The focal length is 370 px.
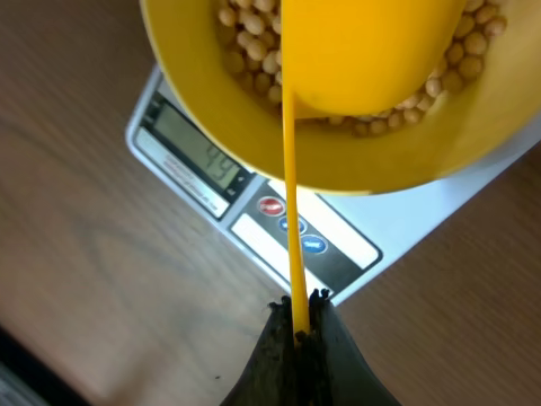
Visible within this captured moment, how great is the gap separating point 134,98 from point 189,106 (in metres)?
0.121

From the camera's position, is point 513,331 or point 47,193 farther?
point 47,193

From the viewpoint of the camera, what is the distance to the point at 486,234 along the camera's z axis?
17.5 cm

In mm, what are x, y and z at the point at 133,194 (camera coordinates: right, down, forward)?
(-88, -6, 242)

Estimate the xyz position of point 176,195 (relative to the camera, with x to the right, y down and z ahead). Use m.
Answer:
(-0.058, -0.005, 0.230)

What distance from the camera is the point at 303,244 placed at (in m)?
0.189

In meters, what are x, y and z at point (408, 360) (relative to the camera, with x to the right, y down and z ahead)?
(0.082, 0.094, 0.213)

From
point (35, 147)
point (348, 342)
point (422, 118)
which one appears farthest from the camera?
point (35, 147)

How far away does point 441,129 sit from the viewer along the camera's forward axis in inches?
4.48

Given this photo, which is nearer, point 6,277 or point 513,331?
point 513,331

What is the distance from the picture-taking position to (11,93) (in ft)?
0.815

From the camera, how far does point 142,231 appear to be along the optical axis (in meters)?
0.250

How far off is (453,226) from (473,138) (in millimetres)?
91

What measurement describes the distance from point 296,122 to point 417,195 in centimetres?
6.7

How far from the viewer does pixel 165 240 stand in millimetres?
245

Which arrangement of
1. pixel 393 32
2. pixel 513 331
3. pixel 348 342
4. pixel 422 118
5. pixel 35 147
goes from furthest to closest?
pixel 35 147 → pixel 513 331 → pixel 422 118 → pixel 393 32 → pixel 348 342

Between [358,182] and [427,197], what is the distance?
2.64 inches

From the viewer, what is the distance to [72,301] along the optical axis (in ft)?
0.978

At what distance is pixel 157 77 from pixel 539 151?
0.183m

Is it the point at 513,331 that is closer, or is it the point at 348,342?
the point at 348,342

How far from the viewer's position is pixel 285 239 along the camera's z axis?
0.634 ft

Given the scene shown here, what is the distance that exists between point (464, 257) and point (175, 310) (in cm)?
19.2

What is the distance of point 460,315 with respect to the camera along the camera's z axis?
19.3 cm
